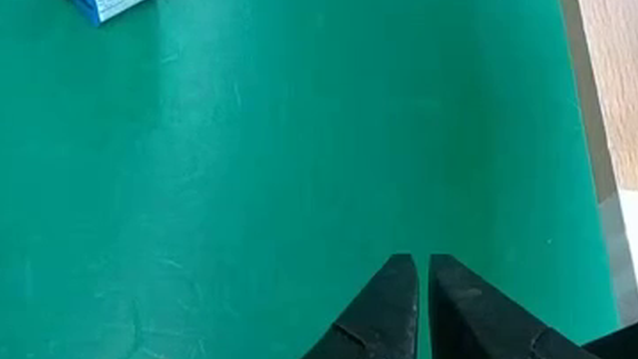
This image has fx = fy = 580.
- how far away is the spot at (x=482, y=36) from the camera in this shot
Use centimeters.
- 39.9 cm
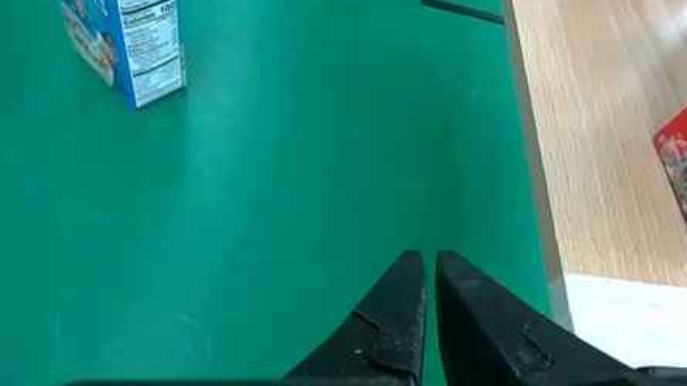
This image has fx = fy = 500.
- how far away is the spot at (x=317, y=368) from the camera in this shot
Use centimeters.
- 6.0 cm
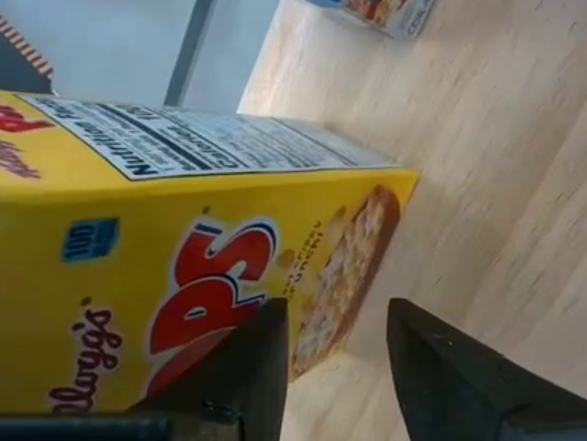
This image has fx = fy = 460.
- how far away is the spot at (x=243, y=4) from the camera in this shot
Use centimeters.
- 141.7 cm
